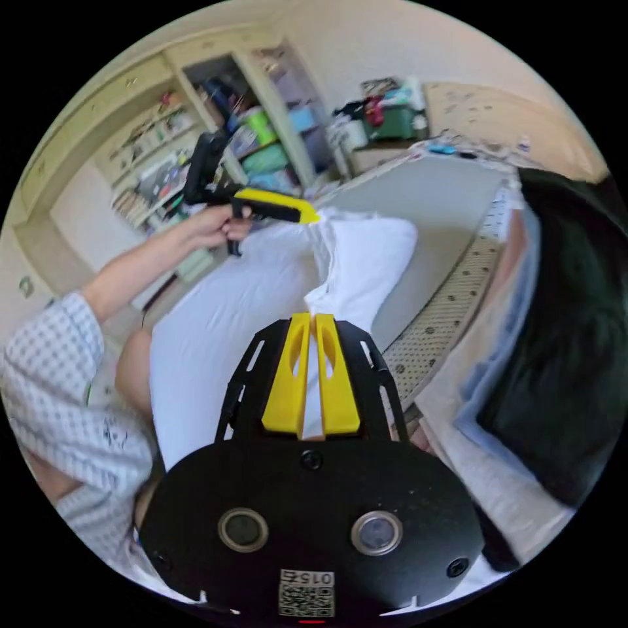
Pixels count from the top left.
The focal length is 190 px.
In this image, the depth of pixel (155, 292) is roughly 292 cm.
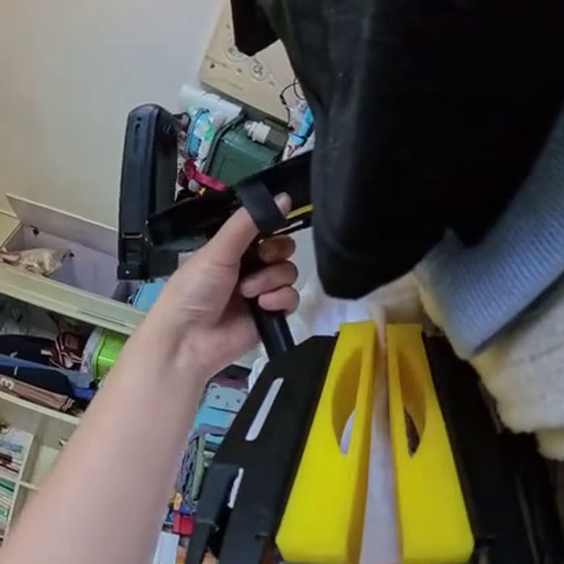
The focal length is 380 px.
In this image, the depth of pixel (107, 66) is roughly 290 cm.
